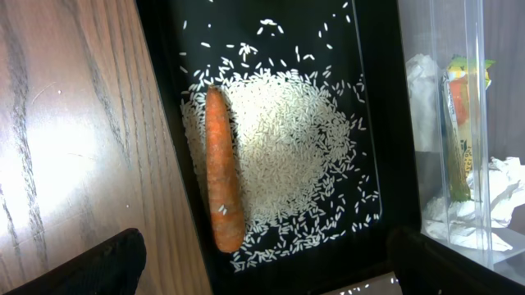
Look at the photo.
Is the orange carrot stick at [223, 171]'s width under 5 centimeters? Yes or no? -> yes
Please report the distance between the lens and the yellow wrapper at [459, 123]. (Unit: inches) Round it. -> 9 inches
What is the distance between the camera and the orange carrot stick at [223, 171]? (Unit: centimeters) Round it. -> 20 centimeters
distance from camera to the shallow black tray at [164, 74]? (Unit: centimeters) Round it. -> 20 centimeters
